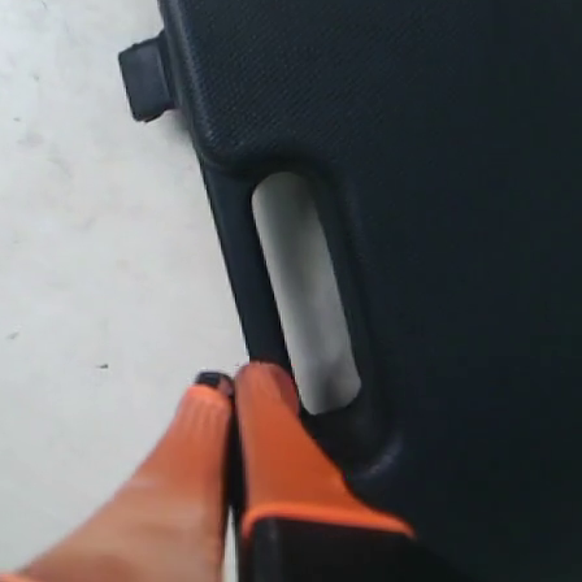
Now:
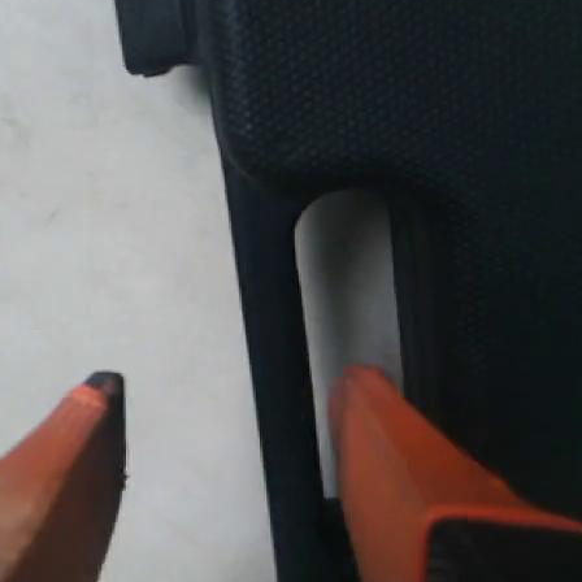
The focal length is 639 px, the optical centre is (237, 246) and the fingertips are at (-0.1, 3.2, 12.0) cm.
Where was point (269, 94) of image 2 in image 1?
[220, 111]
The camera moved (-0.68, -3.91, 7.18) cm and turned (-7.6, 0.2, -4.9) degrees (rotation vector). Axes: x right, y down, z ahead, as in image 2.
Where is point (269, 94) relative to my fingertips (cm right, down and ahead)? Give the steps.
In image 1: (220, 111)
Lens distortion: small
With the camera's turn undone = (220, 111) rotated by (7.6, -0.2, 4.9) degrees = (233, 18)
Shift in y = 18 - 94 = -76 px
Pixels from centre = 18 - 246 = -228 px
Depth = (focal length * move down - pixels from centre * move ahead) / shift = (639 * (-3.91) - (-228) * 7.18) / (-76) = (-2498.49 - (-1637.04)) / (-76) = -861.45 / (-76) = 11.3 cm
Right of the camera = (x - centre x) * depth / focal length = (269 - 237) * 11.3 / 639 = 0.6 cm
Down from the camera = (y - centre y) * depth / focal length = (94 - 246) * 11.3 / 639 = -2.7 cm
From the fingertips = (right, down, depth) - fingertips = (0.6, -2.7, 11.3) - (-0.1, 3.2, 12.0) = (0.7, -5.9, -0.7) cm
Is that point where the fingertips would close? no
